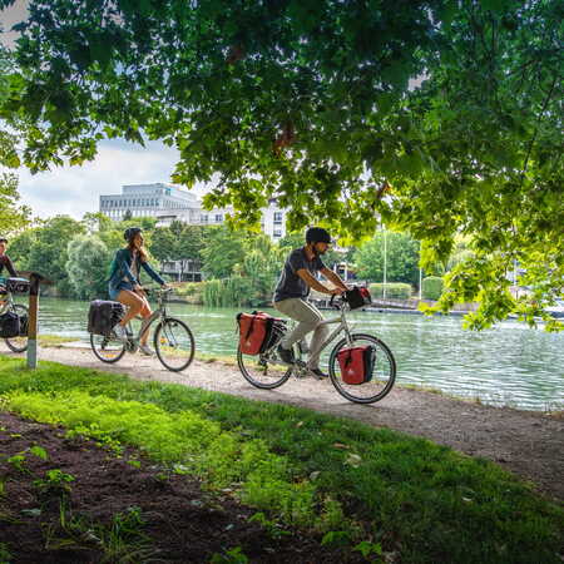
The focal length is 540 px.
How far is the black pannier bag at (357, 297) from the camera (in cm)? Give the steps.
Edge pixels: (344, 297), (371, 297)
Real size ≈ 34.2 cm
Apparent size = 371 − 344 = 27 px
Depth = focal length × real size / apparent size = 540 × 34.2 / 27 = 684.0 cm
